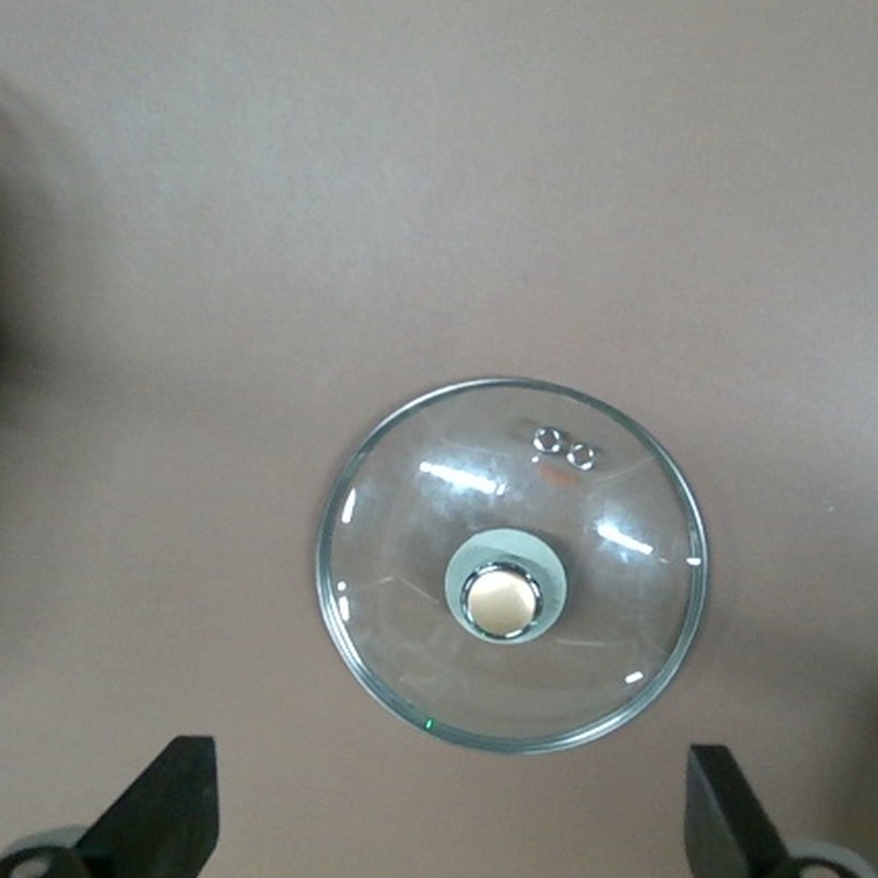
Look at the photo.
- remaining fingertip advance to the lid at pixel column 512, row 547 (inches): 11.9
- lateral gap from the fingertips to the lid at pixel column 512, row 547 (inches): right by 0.6
